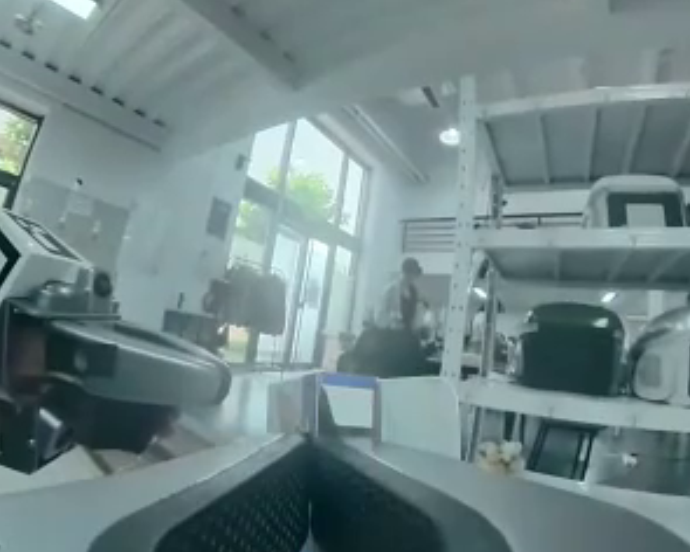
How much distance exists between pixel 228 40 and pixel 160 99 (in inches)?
54.10

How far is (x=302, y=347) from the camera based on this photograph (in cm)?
559.0

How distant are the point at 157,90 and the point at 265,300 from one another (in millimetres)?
2683

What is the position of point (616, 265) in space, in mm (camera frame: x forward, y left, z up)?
(987, -863, 23)

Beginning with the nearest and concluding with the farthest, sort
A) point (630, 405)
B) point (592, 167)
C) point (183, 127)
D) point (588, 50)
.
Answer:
point (630, 405) < point (592, 167) < point (588, 50) < point (183, 127)

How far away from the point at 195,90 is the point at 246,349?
3.131 metres

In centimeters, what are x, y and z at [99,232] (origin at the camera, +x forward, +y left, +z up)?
(252.7, 201.3, 33.7)

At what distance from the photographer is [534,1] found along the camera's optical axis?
1.440 meters

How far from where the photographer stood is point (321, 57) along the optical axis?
212.9 cm

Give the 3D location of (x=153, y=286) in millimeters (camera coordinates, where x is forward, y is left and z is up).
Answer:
(3165, 1851, -118)

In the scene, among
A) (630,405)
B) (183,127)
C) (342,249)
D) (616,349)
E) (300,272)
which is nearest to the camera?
(630,405)

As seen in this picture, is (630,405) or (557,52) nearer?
(630,405)

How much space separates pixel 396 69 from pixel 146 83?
2.113 meters

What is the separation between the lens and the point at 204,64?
225.1 cm

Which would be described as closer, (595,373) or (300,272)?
(595,373)

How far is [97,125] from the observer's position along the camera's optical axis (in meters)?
2.736

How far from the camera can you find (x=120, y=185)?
2.980 m

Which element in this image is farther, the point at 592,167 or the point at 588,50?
the point at 588,50

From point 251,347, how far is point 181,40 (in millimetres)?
3585

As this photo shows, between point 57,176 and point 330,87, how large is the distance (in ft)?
8.217

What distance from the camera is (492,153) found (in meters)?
1.230

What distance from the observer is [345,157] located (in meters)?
6.202

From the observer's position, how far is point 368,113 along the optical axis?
18.363 feet
